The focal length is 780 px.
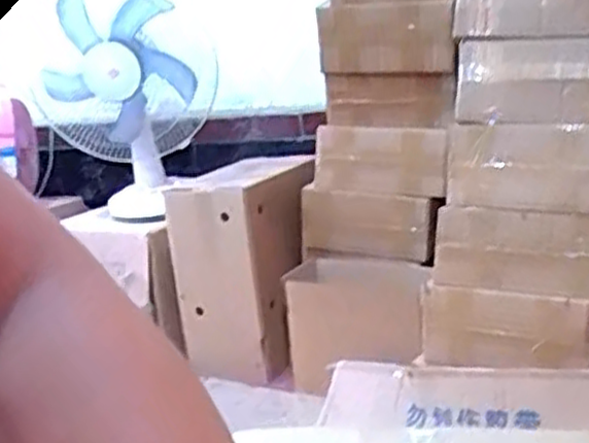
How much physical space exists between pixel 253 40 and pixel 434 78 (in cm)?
59.0

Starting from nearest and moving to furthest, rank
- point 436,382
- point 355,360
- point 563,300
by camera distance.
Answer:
point 563,300, point 436,382, point 355,360

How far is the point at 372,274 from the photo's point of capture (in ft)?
4.81

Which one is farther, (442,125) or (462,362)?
(442,125)

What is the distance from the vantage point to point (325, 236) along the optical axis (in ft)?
5.04

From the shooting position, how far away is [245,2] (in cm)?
187.6

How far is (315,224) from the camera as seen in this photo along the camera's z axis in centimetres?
155.5

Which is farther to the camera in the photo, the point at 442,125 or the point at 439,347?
the point at 442,125

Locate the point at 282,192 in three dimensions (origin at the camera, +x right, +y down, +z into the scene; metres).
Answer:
(-0.024, -0.060, 1.592)

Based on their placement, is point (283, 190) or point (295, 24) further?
point (295, 24)

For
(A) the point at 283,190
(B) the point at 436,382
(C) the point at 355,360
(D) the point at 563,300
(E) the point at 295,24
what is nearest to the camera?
(D) the point at 563,300

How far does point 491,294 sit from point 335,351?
1.059ft

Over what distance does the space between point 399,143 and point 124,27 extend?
0.60 m

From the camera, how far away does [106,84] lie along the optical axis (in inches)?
62.43

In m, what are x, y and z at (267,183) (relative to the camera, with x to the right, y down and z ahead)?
(-0.056, -0.077, 1.604)

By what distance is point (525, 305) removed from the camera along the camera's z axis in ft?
3.83

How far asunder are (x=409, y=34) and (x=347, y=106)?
19.5 centimetres

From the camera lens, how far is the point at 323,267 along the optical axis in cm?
151.3

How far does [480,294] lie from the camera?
118.4 cm

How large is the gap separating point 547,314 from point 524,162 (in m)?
0.23

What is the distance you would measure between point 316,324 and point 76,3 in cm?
83.1

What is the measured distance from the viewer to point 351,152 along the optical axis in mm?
1558

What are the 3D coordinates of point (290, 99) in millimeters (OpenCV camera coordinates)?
(-8, -276, 1774)
